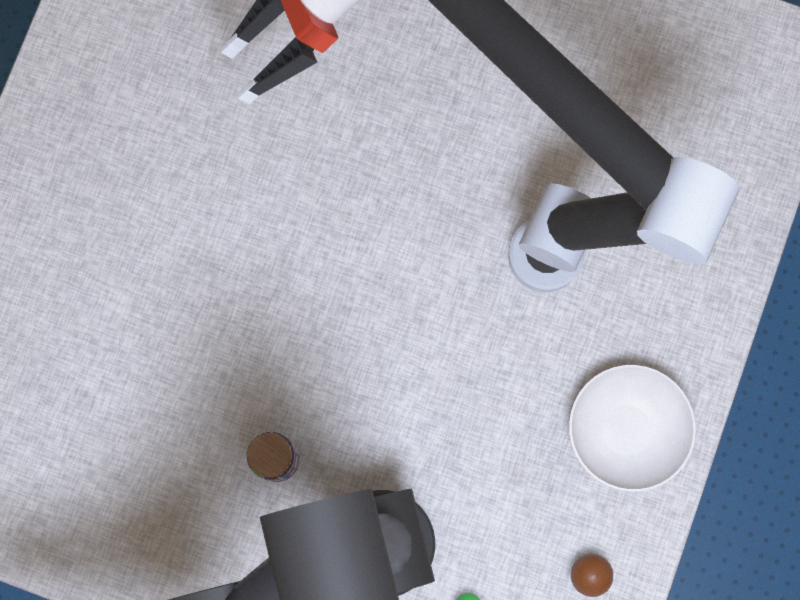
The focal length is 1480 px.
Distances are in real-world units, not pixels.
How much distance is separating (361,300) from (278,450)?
27.2 cm

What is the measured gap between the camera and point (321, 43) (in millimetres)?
1807

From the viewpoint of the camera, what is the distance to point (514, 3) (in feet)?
6.91

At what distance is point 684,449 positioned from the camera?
1973mm

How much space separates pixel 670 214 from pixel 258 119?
0.77 m

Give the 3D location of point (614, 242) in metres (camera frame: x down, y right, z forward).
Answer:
(-0.065, 0.242, 1.674)

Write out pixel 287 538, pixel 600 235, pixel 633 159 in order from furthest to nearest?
pixel 600 235 → pixel 633 159 → pixel 287 538

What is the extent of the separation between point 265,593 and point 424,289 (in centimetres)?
73.2

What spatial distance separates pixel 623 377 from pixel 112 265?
2.348 ft

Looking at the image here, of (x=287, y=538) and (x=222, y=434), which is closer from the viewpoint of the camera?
(x=287, y=538)

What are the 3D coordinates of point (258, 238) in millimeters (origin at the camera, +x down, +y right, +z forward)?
(-85, -196, 2054)

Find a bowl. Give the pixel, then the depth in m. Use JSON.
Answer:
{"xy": [632, 428], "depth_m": 2.013}

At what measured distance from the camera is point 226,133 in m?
2.08

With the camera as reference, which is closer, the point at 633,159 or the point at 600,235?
the point at 633,159

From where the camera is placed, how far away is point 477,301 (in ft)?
6.70

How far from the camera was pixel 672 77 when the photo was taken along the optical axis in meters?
2.09

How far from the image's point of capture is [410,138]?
207.6cm

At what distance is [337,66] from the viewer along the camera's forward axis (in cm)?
209.1
